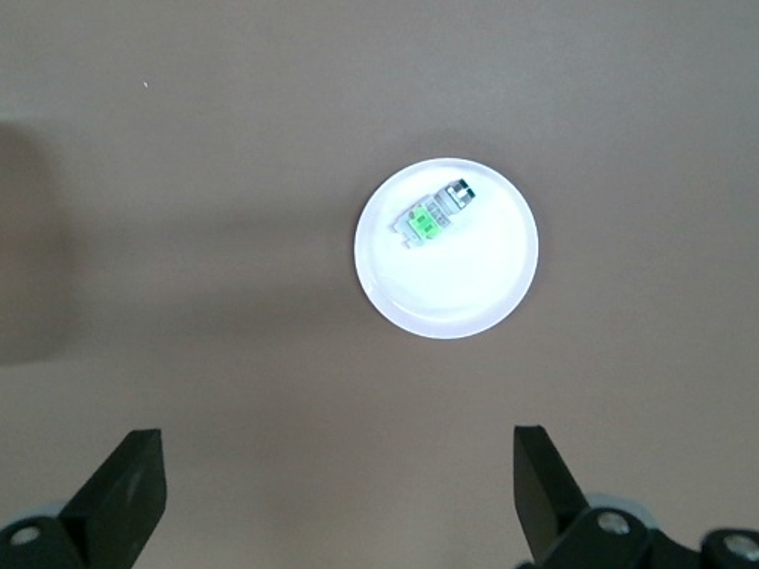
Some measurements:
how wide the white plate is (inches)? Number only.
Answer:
7.3
